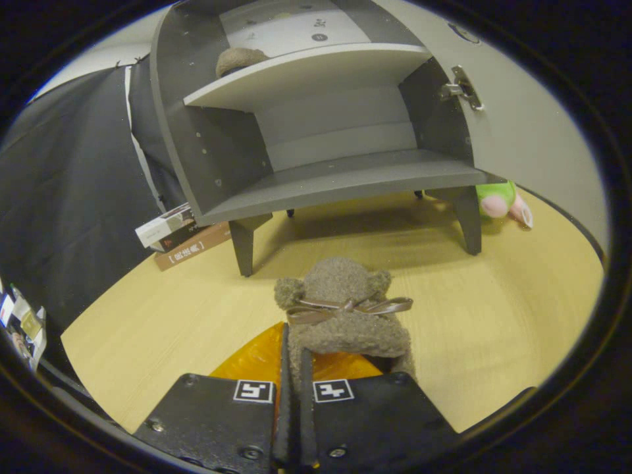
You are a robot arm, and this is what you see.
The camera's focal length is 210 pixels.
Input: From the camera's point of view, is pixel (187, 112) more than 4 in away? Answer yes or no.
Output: Yes
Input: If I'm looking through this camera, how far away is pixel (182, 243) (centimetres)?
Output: Looks like 45.1 cm.
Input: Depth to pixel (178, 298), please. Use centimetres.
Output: It's roughly 28.5 cm from the lens.
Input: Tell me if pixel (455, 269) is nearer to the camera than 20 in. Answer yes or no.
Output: Yes
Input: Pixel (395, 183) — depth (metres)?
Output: 0.178 m or so.
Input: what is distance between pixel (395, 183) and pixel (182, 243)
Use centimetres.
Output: That's roughly 49.2 cm.
